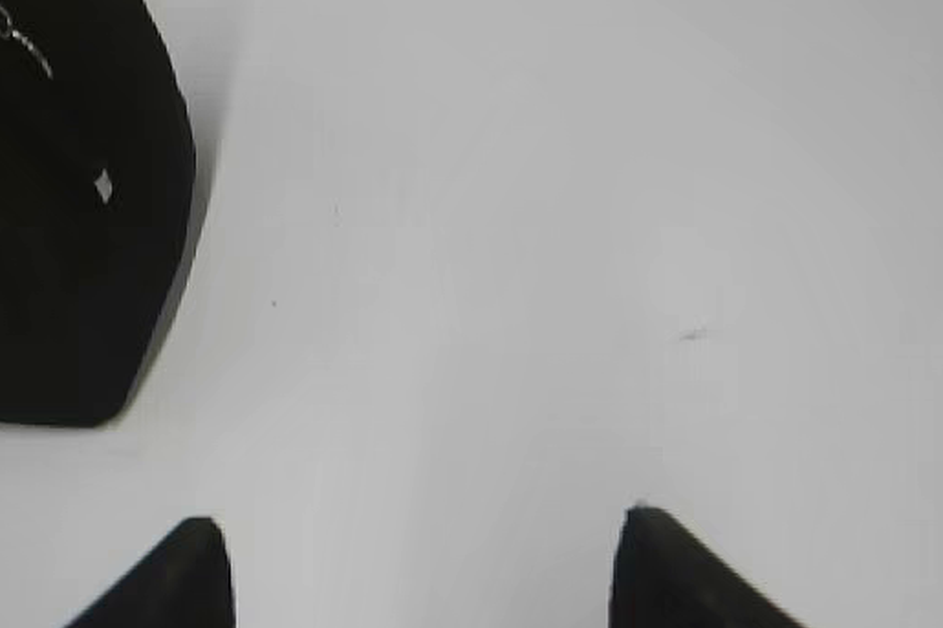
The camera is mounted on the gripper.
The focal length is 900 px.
Query: In its own camera frame, must the tool tip rise or drop to point straight at the bag located at [21, 147]?
Result: up
Query: In its own camera frame, must the tool tip rise or drop to point straight at the zipper located at [21, 39]?
Result: up
Query: The bag located at [21, 147] sideways from the fingers: how far (centimeters)?
Result: left 13.4
Query: State the lateral offset of the zipper located at [21, 39] with respect to the gripper tips. Answer in centimeters.
Result: left 12.6
Query: 17 cm forward along the gripper axis — would that still leave it short of the bag located at [21, 147]? True or false?
Result: true
